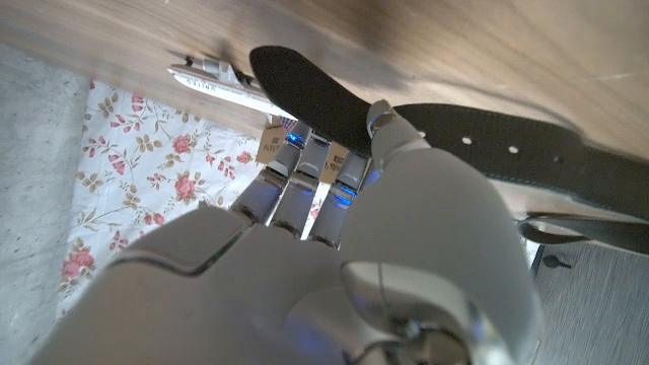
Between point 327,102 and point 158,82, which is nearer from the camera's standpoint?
point 327,102

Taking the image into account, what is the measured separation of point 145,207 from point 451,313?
0.86 m

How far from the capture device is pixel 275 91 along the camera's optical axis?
0.12 meters

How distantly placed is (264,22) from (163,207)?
0.75m

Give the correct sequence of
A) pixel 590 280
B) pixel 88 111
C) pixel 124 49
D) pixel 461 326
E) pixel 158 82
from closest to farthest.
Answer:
1. pixel 461 326
2. pixel 124 49
3. pixel 158 82
4. pixel 88 111
5. pixel 590 280

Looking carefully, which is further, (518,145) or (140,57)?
(140,57)

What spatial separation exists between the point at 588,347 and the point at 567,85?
2.24 meters

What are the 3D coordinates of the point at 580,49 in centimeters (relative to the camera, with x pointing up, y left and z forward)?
(4.8, -9.2, 8.3)

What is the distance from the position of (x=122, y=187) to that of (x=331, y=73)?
2.630 ft

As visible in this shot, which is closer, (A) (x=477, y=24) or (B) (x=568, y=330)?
(A) (x=477, y=24)

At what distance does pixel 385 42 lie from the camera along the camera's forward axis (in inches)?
4.36

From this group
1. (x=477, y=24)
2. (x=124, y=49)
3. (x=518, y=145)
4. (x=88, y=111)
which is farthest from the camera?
(x=88, y=111)

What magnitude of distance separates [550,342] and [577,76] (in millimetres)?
2302

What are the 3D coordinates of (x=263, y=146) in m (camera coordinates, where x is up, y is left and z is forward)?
(0.082, 0.131, 0.454)

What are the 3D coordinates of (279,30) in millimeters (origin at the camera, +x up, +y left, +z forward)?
(84, 28, 128)

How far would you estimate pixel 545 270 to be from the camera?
1681 millimetres

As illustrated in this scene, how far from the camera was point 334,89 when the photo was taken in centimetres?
12.8

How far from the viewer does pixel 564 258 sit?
5.292ft

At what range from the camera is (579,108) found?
0.371ft

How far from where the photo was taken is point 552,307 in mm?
1600

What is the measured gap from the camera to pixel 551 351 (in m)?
1.56

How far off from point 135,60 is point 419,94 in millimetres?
350

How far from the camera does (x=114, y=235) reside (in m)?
0.68
